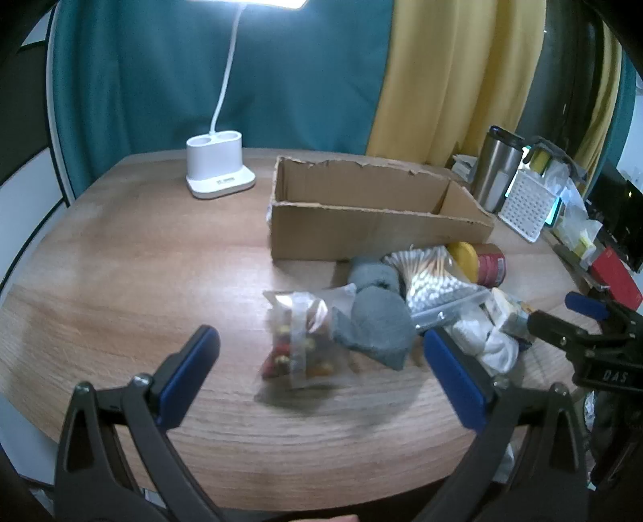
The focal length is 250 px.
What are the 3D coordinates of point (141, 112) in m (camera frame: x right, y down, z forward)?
(-0.403, -0.338, 0.373)

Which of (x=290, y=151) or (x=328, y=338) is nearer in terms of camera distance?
(x=328, y=338)

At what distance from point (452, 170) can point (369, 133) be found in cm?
26.1

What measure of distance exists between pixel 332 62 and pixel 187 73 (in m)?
0.299

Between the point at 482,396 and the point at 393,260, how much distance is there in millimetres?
189

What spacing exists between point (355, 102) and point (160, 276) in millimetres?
485

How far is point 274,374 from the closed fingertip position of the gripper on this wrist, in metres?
0.054

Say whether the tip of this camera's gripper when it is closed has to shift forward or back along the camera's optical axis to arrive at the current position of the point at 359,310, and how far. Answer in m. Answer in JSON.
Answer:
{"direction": "forward", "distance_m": 0.045}

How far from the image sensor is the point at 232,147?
337mm

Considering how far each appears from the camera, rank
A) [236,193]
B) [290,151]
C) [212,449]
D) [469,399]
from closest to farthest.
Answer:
[469,399], [212,449], [236,193], [290,151]

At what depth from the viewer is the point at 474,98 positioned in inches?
17.78

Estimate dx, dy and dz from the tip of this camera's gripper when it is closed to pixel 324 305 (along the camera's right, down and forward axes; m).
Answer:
(0.004, -0.005, 0.034)

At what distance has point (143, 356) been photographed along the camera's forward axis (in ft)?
0.497

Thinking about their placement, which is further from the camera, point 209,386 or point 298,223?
point 298,223

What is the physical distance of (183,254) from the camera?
0.789 feet

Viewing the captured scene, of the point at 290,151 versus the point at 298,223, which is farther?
the point at 290,151

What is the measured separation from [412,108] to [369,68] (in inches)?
5.21

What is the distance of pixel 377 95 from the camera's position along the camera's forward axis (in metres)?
0.431

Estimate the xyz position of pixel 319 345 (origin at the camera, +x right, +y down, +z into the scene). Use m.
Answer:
(0.000, 0.054, 0.150)

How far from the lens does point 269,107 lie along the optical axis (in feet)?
1.421

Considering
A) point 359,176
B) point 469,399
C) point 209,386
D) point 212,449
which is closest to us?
point 469,399

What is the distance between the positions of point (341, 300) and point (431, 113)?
20.20 inches

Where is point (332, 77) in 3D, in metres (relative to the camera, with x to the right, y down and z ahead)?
(0.027, -0.370, 0.397)

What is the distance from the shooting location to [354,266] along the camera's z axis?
0.728 ft

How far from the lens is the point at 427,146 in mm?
523

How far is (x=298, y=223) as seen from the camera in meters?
0.215

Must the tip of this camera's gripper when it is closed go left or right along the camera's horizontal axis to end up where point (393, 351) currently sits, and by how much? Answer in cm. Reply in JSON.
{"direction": "right", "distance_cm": 5.1}
